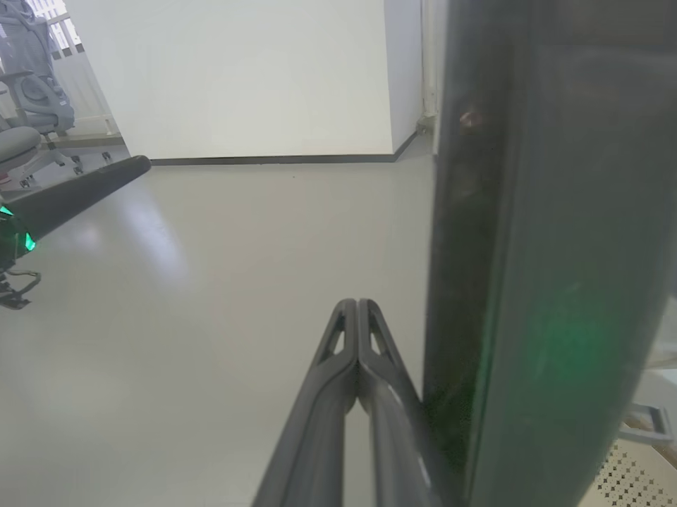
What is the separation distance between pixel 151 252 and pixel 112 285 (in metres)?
0.201

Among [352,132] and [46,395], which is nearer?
[46,395]

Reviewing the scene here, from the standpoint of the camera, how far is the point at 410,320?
76.1 centimetres

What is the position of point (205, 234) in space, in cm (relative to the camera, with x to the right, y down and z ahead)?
(-49.3, -7.1, 128.0)

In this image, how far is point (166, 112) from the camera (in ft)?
6.650

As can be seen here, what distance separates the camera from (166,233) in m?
1.320

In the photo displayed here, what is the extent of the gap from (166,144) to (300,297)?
1788mm

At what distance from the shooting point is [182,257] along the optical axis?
114.1cm

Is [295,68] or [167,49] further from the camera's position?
[167,49]

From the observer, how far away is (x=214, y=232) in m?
1.294

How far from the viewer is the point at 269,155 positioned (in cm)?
195.9

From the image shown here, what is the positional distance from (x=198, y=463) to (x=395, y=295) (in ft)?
1.756

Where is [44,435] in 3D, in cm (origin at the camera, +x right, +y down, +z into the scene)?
(-52.3, 32.4, 59.5)

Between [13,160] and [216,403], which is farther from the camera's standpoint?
[13,160]

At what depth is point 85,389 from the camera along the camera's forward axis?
0.688 m

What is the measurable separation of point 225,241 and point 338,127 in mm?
865

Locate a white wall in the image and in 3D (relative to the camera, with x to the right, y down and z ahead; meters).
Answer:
[248,70], at (-0.438, -0.895, 1.661)

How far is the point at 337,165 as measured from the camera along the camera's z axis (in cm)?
188.0
